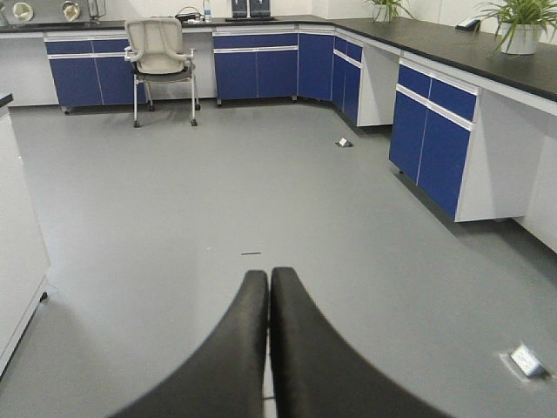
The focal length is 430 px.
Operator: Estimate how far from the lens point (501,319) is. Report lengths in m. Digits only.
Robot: 1.49
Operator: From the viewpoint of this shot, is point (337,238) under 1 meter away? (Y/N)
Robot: N
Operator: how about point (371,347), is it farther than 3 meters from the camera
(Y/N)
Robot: N
